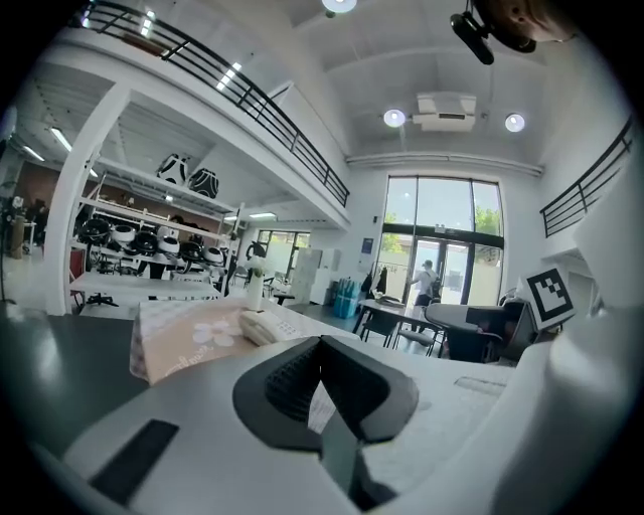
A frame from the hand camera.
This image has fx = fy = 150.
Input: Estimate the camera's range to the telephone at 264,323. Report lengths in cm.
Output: I'd say 43 centimetres.
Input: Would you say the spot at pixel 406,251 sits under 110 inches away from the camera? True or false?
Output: False.
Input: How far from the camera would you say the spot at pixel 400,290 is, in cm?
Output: It's 374 centimetres away.
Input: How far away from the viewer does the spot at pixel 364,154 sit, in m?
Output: 4.45 metres from the camera.
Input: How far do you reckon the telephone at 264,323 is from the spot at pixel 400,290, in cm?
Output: About 409 centimetres.
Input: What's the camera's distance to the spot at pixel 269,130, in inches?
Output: Maybe 81 inches.
